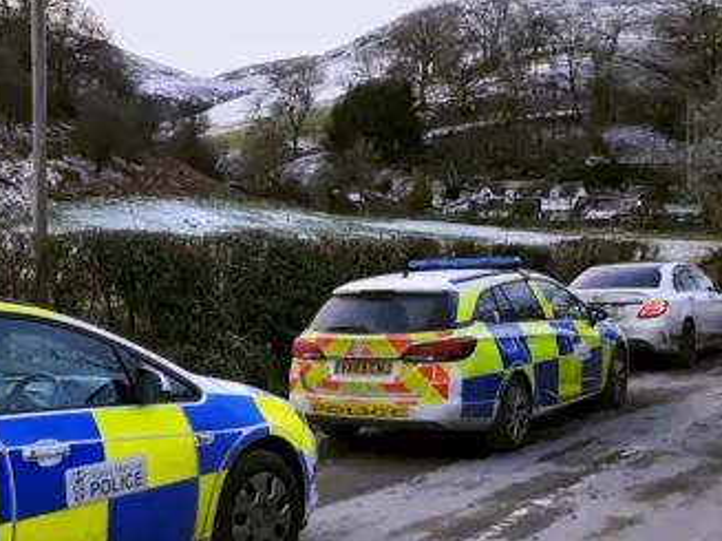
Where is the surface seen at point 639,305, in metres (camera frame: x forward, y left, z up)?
(14.47, -3.75, -0.49)

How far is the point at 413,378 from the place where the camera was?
8126mm

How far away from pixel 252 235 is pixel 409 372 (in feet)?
15.0

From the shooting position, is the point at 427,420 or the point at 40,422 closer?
the point at 40,422

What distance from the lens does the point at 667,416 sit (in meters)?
10.6

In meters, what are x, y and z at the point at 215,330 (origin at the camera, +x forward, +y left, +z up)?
(11.54, 1.64, -0.67)

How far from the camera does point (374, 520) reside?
6434mm

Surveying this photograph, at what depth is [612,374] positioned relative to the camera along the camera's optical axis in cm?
1093

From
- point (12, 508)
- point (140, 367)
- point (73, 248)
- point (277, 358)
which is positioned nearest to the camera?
point (12, 508)

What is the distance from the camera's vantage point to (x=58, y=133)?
56093 mm

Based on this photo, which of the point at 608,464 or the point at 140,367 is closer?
the point at 140,367

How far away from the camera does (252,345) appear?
467 inches

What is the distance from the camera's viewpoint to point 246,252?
12.0m

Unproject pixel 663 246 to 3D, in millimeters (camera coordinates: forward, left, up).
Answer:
(31870, -8931, 700)

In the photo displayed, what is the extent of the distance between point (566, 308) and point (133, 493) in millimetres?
6634

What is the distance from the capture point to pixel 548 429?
9869mm

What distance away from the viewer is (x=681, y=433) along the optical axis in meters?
9.61

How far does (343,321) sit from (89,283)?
11.1ft

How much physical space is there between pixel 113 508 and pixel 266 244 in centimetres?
806

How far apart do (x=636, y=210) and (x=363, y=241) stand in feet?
214

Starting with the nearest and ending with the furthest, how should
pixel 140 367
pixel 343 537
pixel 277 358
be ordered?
1. pixel 140 367
2. pixel 343 537
3. pixel 277 358

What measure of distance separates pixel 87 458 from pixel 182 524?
2.36ft

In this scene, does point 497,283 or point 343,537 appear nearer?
point 343,537
